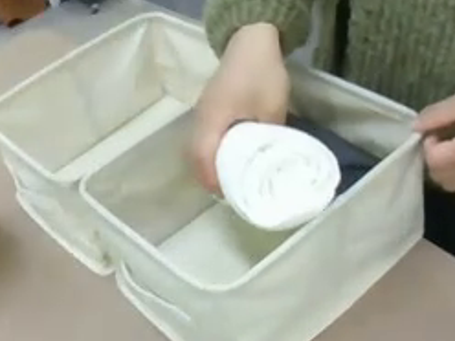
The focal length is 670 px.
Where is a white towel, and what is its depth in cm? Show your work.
Pixel: (277, 171)
Endpoints: (219, 176), (340, 176)
Size in pixels = 340 - 219 = 121 px
True size ≈ 10.2 cm
Depth = focal length · true size / size in pixels = 670 · 10.2 / 121 = 56.5 cm
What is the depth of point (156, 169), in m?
0.691
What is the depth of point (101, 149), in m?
0.892
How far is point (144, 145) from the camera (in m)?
0.668
